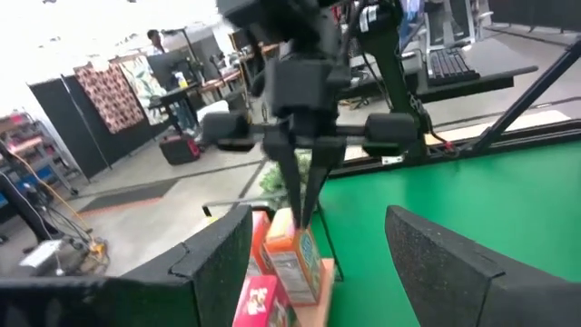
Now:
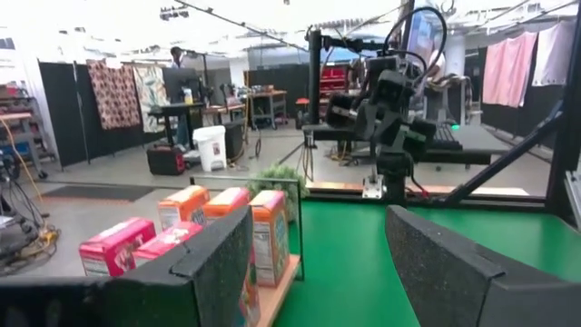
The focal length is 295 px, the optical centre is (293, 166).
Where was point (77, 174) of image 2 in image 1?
[104, 183]
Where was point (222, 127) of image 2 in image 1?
[224, 101]
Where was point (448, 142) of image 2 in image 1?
[463, 72]
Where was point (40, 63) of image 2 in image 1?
[30, 86]
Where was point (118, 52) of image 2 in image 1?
[99, 51]
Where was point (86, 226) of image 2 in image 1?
[129, 231]
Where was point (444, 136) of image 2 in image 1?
[457, 66]
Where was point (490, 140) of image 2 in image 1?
[508, 55]
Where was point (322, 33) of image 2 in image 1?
out of view
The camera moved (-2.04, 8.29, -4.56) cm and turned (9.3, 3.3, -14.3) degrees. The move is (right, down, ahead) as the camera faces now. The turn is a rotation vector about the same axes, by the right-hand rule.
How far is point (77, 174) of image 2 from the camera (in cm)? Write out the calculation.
Match in image 1: (104, 183)
Lens distortion: small
Corrected for the turn = (104, 183) rotated by (-9.3, -3.3, 14.3) degrees = (73, 181)
Shift in y = 181 - 174 = 7 px, too small to triangulate
Estimated depth: about 433.4 cm
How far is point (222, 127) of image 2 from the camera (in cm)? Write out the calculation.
Match in image 1: (224, 101)
Lens distortion: small
Corrected for the turn = (224, 101) rotated by (-9.3, -3.3, 14.3) degrees = (220, 132)
Shift in y = 132 - 127 = 5 px, too small to triangulate
Estimated depth: about 421.3 cm
